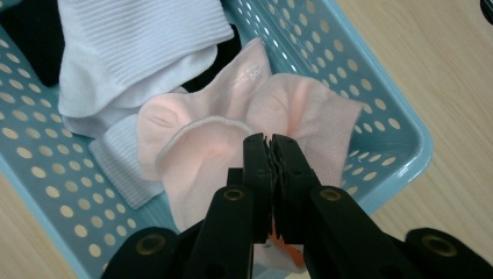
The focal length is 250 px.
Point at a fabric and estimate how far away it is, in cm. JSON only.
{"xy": [141, 44], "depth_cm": 18.5}
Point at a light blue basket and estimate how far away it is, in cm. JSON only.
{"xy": [318, 49], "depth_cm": 18.1}
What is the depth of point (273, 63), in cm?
22.4
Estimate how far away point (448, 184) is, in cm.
22.7
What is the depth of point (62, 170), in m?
0.17
